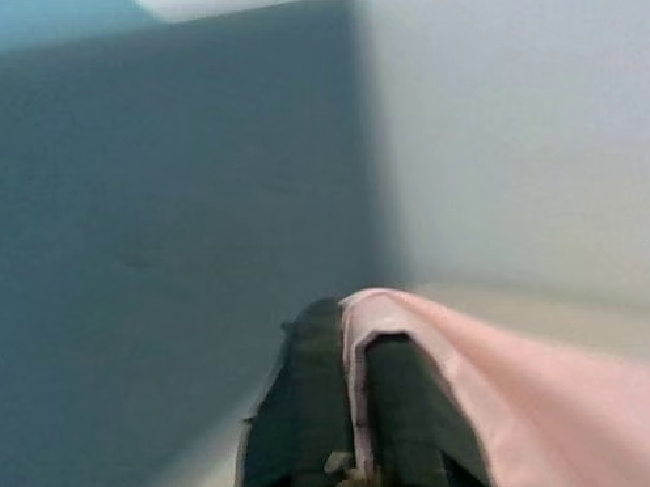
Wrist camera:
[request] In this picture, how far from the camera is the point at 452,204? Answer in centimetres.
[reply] 83 cm
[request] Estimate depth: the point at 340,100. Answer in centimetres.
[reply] 86 cm
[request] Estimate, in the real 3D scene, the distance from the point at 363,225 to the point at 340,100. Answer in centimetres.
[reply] 22 cm
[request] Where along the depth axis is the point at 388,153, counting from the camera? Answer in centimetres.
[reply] 86 cm
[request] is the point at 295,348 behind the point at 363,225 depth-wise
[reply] no
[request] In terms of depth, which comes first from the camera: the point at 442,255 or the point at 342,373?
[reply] the point at 342,373
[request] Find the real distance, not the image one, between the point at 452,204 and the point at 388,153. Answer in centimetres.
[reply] 13 cm
